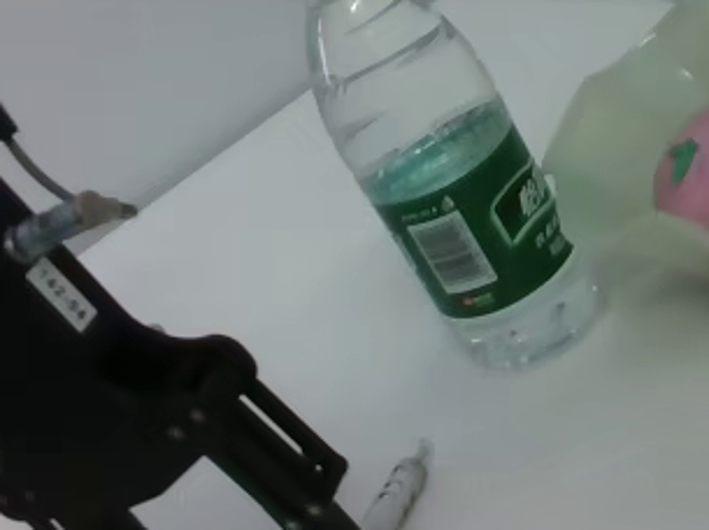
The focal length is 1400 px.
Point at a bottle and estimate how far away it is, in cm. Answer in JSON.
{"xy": [435, 170], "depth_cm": 48.0}
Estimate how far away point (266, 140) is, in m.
0.89
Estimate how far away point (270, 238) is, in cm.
74.7
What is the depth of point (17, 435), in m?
0.38
